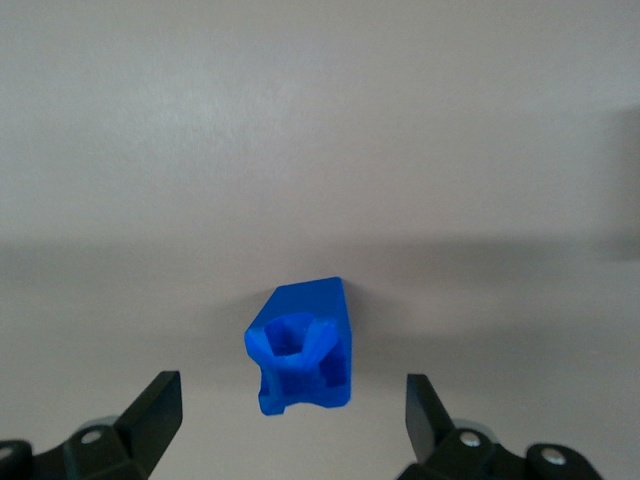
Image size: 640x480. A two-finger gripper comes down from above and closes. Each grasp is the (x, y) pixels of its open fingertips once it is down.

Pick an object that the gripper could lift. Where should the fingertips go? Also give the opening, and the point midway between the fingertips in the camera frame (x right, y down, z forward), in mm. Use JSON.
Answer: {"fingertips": [[239, 355], [366, 336]], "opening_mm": 72, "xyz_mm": [-12, 58, 212]}

